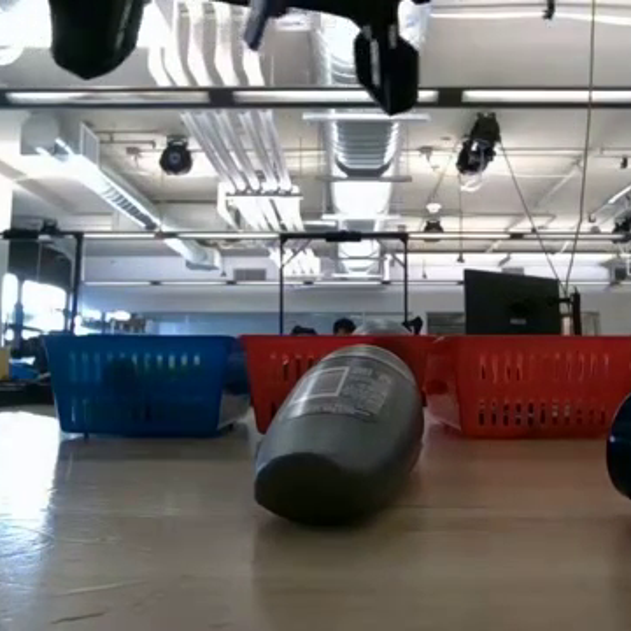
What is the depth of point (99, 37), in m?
0.305
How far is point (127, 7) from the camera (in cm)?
34.6
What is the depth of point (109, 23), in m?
0.326
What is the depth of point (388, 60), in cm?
38.8
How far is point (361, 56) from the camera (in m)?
0.411
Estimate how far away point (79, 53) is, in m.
0.313
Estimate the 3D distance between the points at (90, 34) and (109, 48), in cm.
4.1
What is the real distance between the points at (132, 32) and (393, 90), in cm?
16.8
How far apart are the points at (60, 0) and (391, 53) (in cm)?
20.0
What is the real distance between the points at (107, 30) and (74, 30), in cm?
2.8
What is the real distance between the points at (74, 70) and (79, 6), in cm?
3.3
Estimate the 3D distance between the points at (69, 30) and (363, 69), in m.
0.198
